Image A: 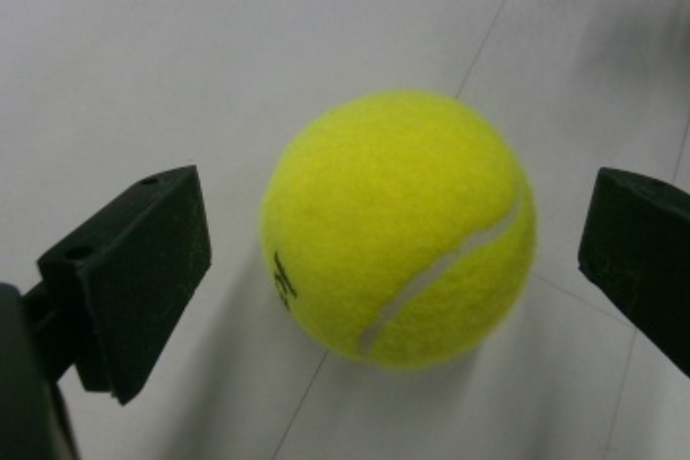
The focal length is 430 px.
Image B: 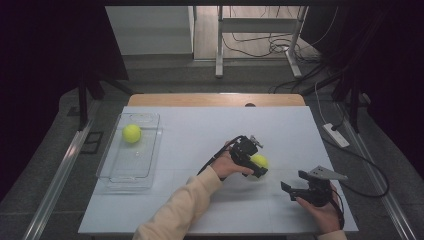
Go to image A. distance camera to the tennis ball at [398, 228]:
7.7 cm
